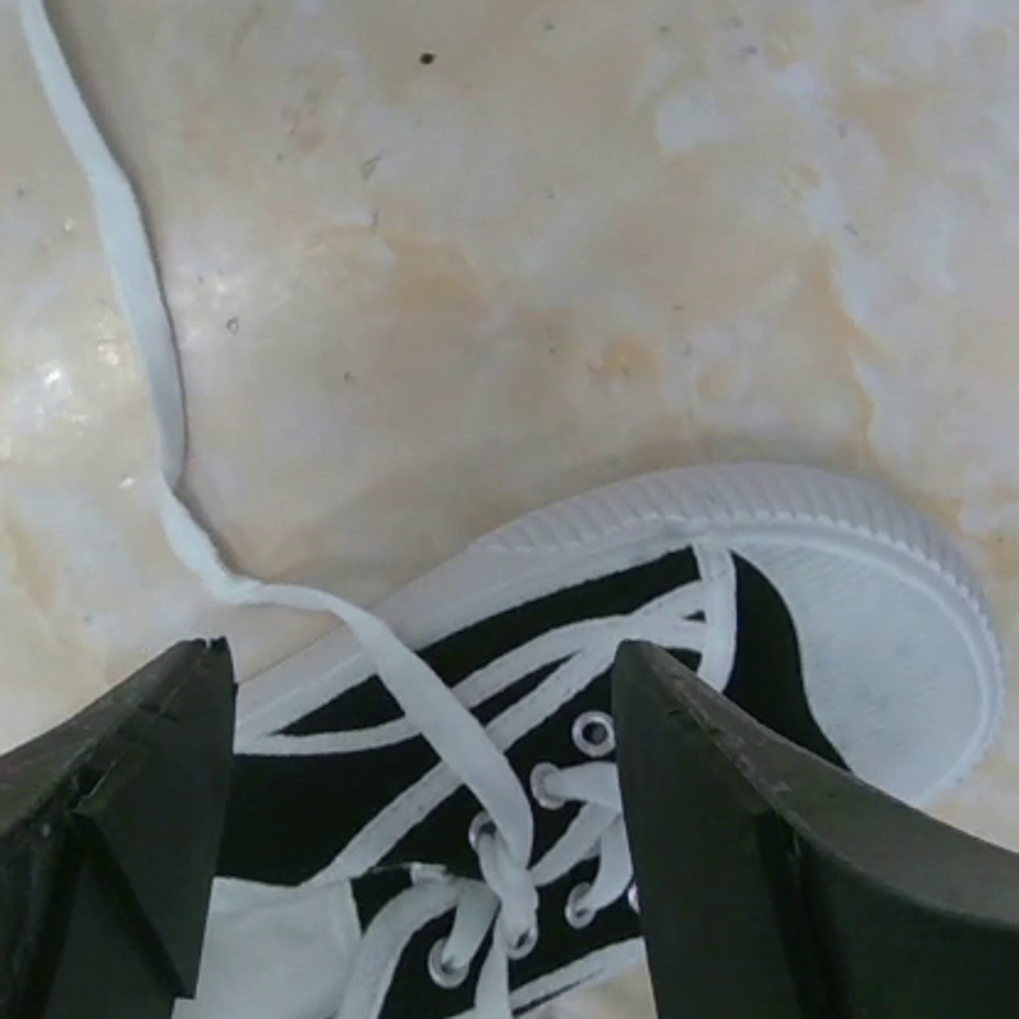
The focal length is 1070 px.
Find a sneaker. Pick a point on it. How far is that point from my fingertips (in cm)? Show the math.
Where the fingertips would meet: at (414, 667), depth ≈ 14.9 cm
Sneaker: at (769, 568), depth ≈ 21.7 cm
Ahead = object depth - fingertip depth = 21.7 - 14.9 = 6.8 cm
Right of the fingertips ≈ 7.1 cm
Down from the fingertips ≈ -1.1 cm
Straight-line distance = √(ahead² + right² + down²) = √(6.8² + 7.1² + (-1.1)²) = 9.9 cm
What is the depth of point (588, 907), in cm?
20.6
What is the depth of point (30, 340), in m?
0.24
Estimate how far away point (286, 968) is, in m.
0.20
